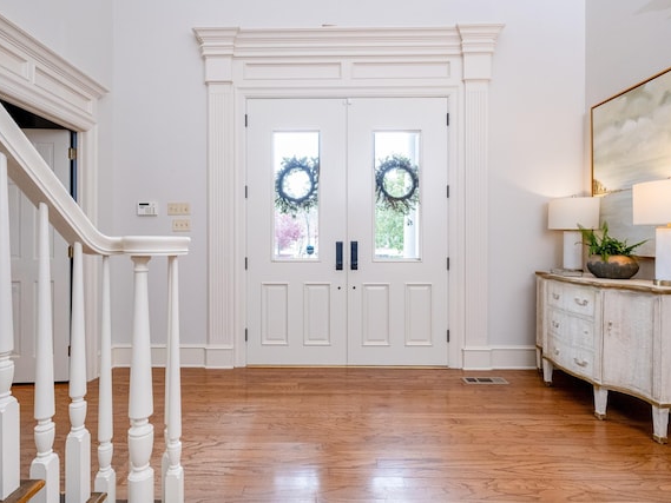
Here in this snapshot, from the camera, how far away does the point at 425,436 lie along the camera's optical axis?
7.75 ft

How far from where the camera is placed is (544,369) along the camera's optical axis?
3.25m

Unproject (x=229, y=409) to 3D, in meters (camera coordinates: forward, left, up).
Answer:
(2.78, 0.68, -1.02)

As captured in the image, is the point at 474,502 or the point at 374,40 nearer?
the point at 474,502

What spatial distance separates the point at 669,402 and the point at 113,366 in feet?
12.9

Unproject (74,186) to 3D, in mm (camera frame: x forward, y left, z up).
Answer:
(3411, 2041, 508)

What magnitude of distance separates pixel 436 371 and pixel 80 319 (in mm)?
2941

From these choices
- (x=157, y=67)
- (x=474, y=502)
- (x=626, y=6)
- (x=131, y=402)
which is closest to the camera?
(x=131, y=402)

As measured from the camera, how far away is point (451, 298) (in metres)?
3.63

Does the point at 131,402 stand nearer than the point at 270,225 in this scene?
Yes

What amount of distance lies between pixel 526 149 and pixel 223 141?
2578 mm

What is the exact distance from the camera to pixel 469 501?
1777mm

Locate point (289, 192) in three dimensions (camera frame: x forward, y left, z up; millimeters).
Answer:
(3699, 394, 508)

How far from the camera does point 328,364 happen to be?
369 cm

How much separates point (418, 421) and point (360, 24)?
3.16 metres

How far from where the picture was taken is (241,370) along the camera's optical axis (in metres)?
3.62

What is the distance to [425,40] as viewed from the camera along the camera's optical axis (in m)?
3.58

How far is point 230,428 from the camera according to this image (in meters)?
2.49

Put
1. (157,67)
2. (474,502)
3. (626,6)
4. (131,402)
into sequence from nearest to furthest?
(131,402), (474,502), (626,6), (157,67)

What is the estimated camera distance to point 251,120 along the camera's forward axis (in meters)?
3.69

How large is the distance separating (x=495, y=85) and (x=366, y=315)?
2.25 meters

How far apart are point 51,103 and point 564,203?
3754 millimetres

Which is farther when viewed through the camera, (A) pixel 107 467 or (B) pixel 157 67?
(B) pixel 157 67
